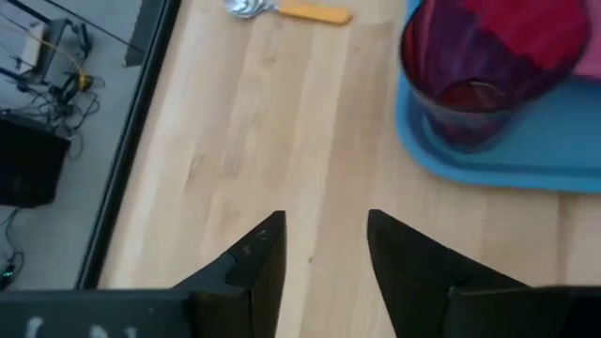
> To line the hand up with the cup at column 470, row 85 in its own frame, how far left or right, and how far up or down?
Right by 13.0 cm / up by 3.7 cm
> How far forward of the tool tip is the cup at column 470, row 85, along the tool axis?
16.8 cm
